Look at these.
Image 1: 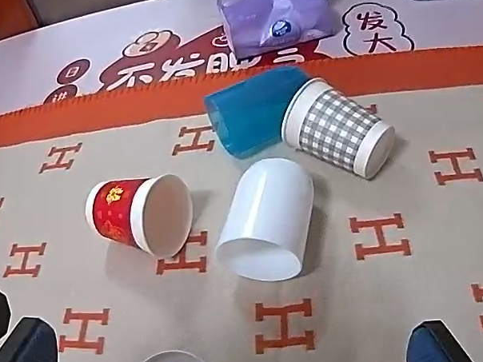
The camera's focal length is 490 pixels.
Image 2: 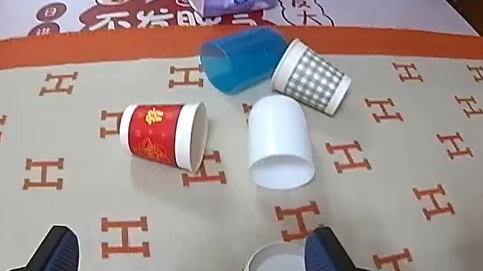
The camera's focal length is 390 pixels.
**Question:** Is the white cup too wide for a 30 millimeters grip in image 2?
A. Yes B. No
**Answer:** A

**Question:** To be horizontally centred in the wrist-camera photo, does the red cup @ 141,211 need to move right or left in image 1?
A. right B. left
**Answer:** A

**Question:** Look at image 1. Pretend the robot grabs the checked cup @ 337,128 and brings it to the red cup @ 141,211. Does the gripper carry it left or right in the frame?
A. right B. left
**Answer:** B

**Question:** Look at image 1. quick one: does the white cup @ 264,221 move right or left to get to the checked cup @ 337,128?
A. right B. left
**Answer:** A

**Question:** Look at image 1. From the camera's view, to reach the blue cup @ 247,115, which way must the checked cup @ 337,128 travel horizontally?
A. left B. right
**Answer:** A

